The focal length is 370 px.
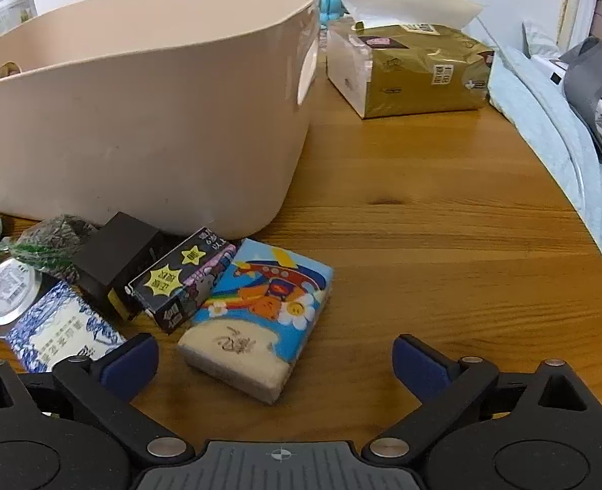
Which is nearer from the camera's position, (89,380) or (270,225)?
(89,380)

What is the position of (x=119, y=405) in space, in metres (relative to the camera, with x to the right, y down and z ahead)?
(-0.038, 0.033, 0.067)

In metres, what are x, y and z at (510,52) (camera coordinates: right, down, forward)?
(0.279, -0.252, 0.395)

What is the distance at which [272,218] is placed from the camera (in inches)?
8.14

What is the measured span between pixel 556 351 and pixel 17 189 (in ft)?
1.067

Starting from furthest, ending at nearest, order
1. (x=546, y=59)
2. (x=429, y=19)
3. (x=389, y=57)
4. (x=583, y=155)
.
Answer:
1. (x=546, y=59)
2. (x=583, y=155)
3. (x=429, y=19)
4. (x=389, y=57)

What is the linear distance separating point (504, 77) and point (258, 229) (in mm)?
352

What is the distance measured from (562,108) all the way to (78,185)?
0.454m

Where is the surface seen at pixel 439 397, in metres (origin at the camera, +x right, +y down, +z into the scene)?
(0.031, 0.033, 0.075)

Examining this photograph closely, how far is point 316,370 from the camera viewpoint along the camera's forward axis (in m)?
0.161

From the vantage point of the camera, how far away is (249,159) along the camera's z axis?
163mm

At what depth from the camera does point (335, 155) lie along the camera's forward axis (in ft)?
0.870

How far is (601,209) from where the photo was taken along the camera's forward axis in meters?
0.338

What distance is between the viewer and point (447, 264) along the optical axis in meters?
0.200

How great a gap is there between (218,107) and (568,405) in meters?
0.150

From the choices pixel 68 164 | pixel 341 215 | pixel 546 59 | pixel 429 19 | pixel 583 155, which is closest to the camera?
pixel 68 164

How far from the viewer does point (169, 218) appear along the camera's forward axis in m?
0.184

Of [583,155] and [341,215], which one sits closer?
[341,215]

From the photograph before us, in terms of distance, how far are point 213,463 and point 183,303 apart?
0.396ft

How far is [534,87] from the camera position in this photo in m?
0.345

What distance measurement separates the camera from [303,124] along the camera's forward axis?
0.764 feet

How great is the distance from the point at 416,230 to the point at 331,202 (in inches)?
2.17

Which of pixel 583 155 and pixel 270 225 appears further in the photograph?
pixel 583 155
